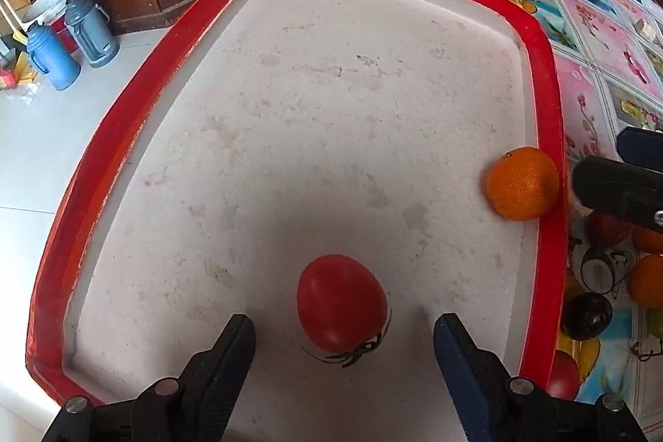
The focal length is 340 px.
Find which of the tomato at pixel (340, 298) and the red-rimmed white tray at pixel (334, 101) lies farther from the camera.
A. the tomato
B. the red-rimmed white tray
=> B. the red-rimmed white tray
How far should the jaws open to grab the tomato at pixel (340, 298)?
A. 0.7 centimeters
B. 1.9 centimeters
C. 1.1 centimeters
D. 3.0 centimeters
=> D. 3.0 centimeters
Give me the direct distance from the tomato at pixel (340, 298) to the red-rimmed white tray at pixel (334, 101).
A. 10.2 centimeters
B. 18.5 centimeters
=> A. 10.2 centimeters
